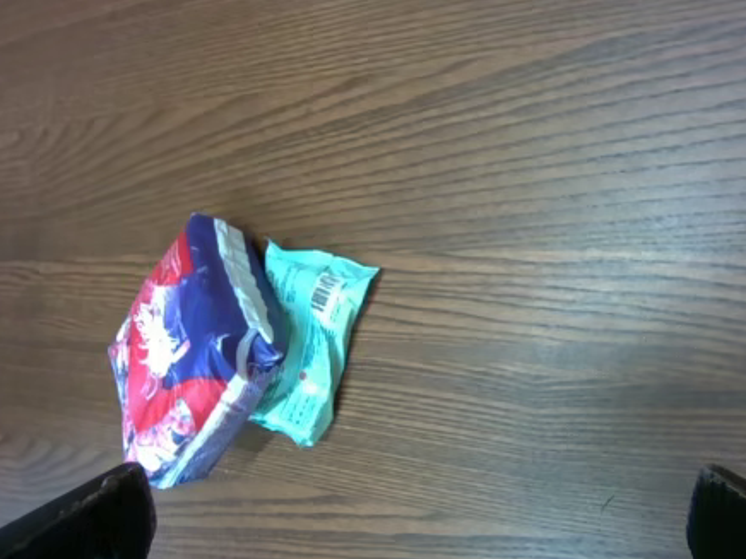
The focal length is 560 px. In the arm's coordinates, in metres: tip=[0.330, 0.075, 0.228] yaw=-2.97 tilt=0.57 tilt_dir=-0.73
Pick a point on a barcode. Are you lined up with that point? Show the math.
Barcode: at (329, 282)
Spot straight below the gripper: (575, 357)
Error right in the image ≈ -0.152 m
Error up in the image ≈ 0.045 m
Image right, in the arm's axes = (cos(yaw), sin(yaw)) = (cos(-2.97), sin(-2.97)) = (-0.985, -0.171)
Image up, in the arm's axes = (-sin(yaw), cos(yaw)) = (0.171, -0.985)
Move = error right × image right + error up × image up = -0.152 × (-0.985, -0.171) + 0.045 × (0.171, -0.985) = (0.157, -0.018) m
Target = tip + move = (0.330, 0.075) + (0.157, -0.018) = (0.487, 0.057) m
Distance to move = √(0.157² + (-0.018)²) = 0.158 m
Lined up (within 0.02 m)? 0.158 ≥ 0.02, so no
